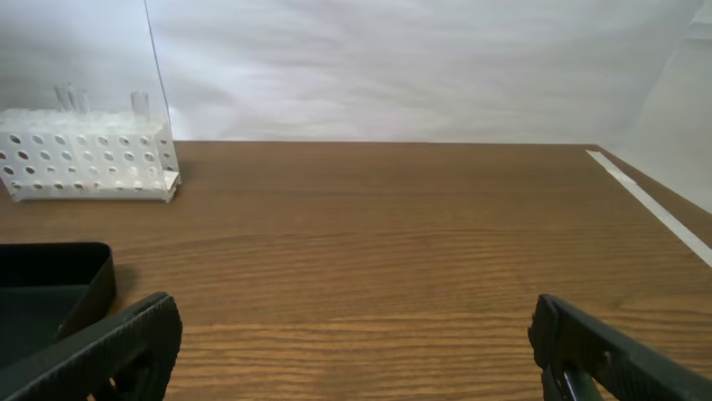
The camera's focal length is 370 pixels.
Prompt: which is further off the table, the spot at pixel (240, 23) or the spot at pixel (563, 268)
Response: The spot at pixel (240, 23).

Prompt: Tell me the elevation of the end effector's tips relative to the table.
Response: 17.5 cm.

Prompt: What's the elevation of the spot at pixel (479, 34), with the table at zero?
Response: 18.3 cm.

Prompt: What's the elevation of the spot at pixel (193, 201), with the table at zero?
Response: 0.0 cm.

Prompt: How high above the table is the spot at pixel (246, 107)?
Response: 6.0 cm.

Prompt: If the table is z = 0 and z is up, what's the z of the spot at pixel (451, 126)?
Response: 3.2 cm.

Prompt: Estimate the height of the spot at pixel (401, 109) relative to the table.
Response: 6.0 cm.

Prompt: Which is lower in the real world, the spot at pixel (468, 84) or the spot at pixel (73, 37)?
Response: The spot at pixel (468, 84).

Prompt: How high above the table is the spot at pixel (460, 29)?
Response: 19.0 cm.

